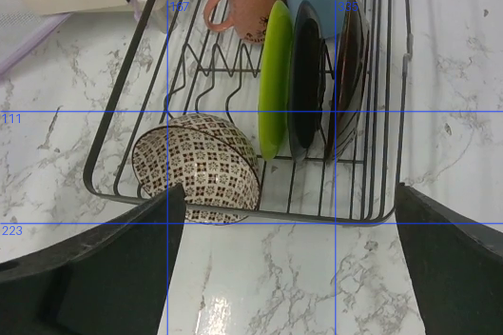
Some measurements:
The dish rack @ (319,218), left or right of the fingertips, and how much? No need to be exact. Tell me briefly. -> Looks like 0.03 m right.
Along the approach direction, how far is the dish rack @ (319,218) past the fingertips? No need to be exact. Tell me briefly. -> 0.10 m along the approach axis.
